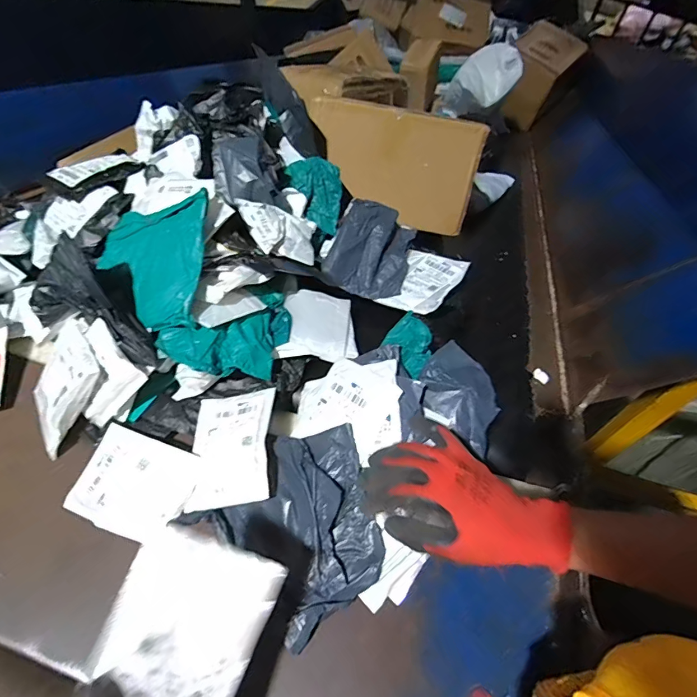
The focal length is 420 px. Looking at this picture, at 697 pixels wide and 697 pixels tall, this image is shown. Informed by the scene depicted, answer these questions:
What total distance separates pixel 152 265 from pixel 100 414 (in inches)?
8.38

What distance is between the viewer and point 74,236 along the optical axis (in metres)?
0.621

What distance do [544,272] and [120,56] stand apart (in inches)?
68.40

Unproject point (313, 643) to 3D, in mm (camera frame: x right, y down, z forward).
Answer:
(-34, 289, 407)

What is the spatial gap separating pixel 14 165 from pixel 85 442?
0.987 m

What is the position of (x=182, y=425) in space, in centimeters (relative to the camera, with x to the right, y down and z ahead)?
(-21.8, 10.1, 54.5)

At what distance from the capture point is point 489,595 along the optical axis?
453 mm

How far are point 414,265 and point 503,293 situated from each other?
20.2 centimetres

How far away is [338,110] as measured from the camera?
2.653 ft

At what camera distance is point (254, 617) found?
1.112ft

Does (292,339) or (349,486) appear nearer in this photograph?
(349,486)

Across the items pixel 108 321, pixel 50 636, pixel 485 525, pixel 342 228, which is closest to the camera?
pixel 485 525

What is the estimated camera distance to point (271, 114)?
764mm

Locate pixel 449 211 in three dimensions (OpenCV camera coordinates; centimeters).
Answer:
(21.8, -29.5, 89.5)

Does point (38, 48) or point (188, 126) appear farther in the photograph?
point (38, 48)

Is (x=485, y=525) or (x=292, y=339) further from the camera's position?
(x=292, y=339)

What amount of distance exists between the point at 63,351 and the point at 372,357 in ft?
1.351

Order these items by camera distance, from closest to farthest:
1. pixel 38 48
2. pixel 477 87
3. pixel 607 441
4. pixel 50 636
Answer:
1. pixel 50 636
2. pixel 607 441
3. pixel 38 48
4. pixel 477 87

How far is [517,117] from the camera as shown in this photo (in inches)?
83.96

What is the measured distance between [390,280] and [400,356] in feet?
0.712

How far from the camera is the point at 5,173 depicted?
1.084 metres

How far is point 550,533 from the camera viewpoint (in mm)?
337

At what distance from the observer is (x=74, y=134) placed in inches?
48.56
